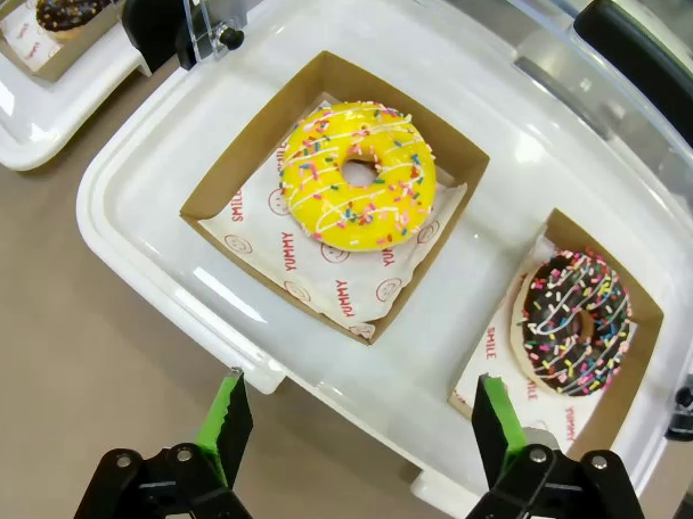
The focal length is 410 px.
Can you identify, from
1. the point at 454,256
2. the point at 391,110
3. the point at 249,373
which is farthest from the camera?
the point at 454,256

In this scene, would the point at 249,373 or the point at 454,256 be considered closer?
the point at 249,373

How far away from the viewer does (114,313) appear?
236 millimetres

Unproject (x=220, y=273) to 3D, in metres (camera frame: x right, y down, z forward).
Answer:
(-0.076, 0.008, 0.243)

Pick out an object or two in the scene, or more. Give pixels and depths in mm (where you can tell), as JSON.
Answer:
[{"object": "chocolate sprinkled donut", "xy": [575, 321], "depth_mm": 226}, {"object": "yellow sprinkled donut", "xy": [360, 174]}]

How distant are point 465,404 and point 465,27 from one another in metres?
0.285

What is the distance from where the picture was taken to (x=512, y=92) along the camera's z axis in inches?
11.61

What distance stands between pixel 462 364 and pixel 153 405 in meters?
0.195

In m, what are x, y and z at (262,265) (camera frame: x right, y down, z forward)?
(-0.051, 0.004, 0.246)

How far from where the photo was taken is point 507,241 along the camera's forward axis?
270 mm

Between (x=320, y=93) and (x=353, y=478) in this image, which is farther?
(x=320, y=93)

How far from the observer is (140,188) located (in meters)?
0.243

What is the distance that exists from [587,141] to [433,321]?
0.664 ft

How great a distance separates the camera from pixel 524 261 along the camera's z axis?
25.1 cm

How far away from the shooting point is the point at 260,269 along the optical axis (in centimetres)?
24.6

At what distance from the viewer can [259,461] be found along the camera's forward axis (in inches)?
9.06

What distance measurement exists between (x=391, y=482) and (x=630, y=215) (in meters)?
0.283

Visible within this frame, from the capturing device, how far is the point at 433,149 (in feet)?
0.860
